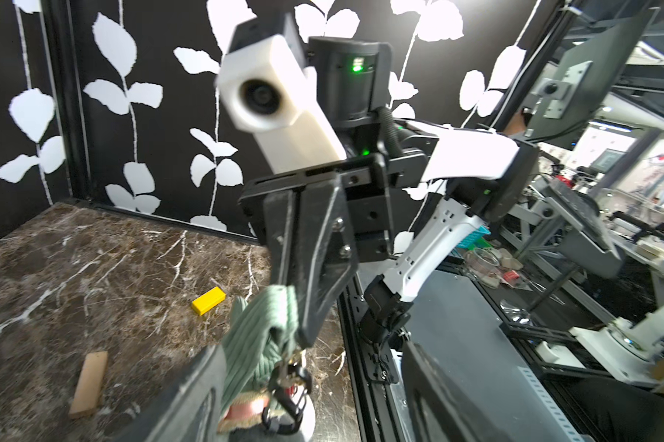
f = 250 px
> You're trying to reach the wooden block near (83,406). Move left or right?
In this image, the wooden block near (83,406) sits on the gripper's left.
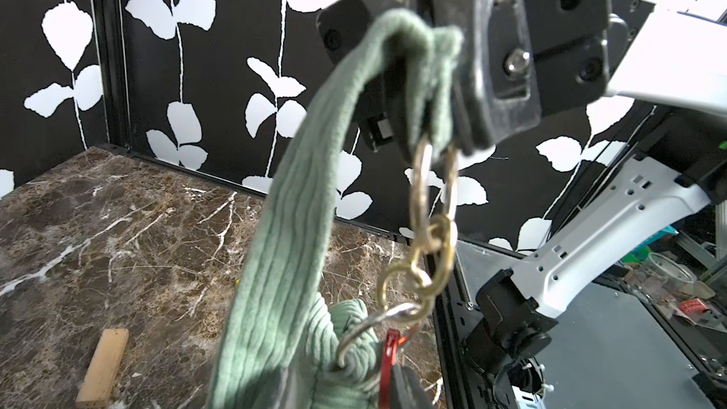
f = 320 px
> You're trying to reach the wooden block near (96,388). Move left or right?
In this image, the wooden block near (96,388) sits on the gripper's left.
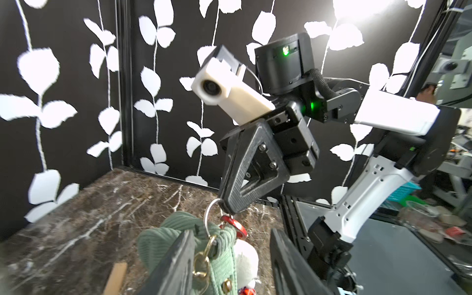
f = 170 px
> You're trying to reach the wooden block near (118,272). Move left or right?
In this image, the wooden block near (118,272) sits on the gripper's left.
